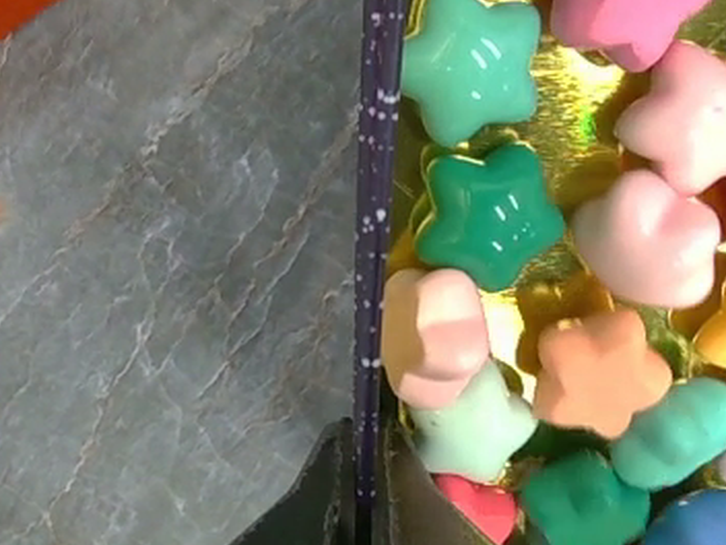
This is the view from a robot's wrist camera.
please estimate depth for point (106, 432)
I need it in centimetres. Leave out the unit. 22.3
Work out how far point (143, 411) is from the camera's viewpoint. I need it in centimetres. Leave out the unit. 22.1
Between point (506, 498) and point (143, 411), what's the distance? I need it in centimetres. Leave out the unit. 10.7
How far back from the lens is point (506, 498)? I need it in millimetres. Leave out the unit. 163
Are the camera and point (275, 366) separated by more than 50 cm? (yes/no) No
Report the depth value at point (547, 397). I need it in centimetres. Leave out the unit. 15.8
